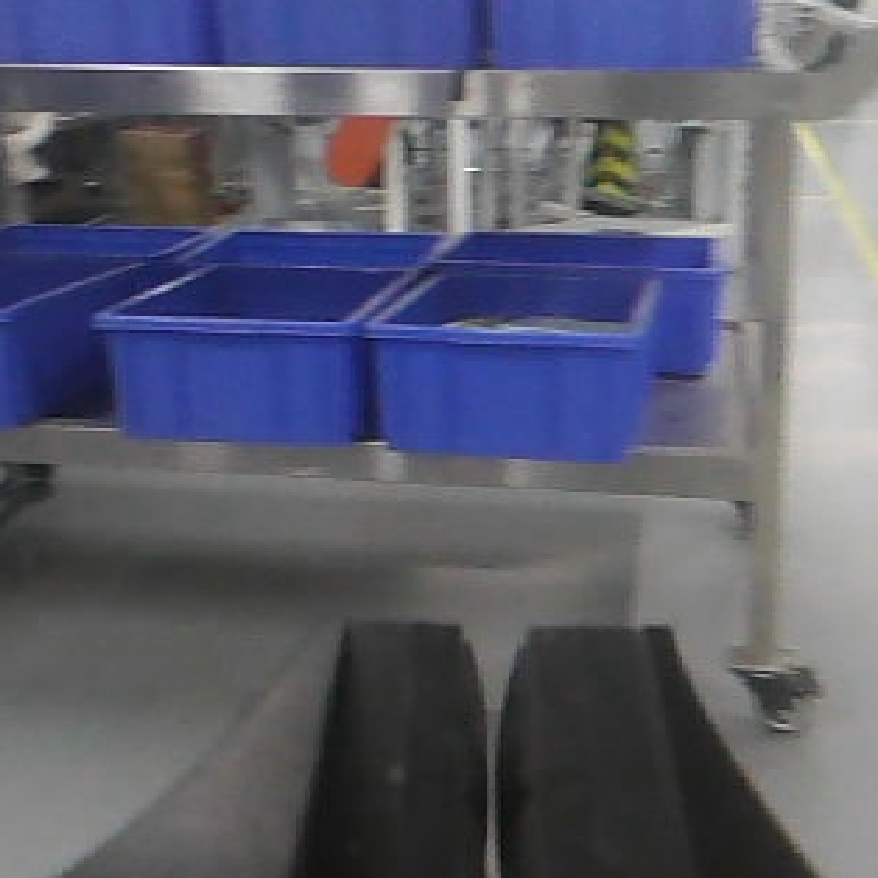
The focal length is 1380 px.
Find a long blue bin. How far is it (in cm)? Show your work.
Pixel: (496, 359)
Opposite edges: (375, 362), (649, 367)
Span in the image = sqrt((649 - 375)^2 + (367 - 362)^2) = 274 px
Physical span ≈ 34.4 cm
Depth = focal length * physical span / span in the image = 1380 * 34.4 / 274 = 173.3 cm
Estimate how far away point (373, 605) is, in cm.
224.3
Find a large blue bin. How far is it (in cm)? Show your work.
Pixel: (577, 1)
Opposite edges: (493, 2), (753, 2)
Span in the image = 753 - 493 = 260 px
Physical span ≈ 31.6 cm
Depth = focal length * physical span / span in the image = 1380 * 31.6 / 260 = 167.7 cm
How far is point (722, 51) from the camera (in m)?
1.696
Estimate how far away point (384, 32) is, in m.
1.729
